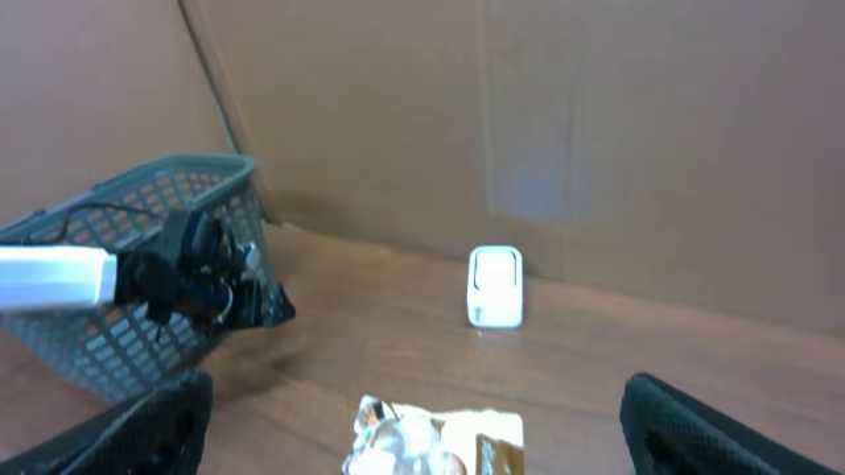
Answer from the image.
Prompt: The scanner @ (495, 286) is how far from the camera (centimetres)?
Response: About 72.2 centimetres.

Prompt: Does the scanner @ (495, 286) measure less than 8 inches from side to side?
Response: Yes.

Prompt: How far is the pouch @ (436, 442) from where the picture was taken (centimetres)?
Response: Roughly 55.2 centimetres from the viewpoint.

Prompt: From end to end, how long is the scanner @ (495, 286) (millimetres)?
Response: Around 144 millimetres long.

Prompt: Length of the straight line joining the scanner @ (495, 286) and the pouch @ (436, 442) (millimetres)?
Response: 271 millimetres or so.

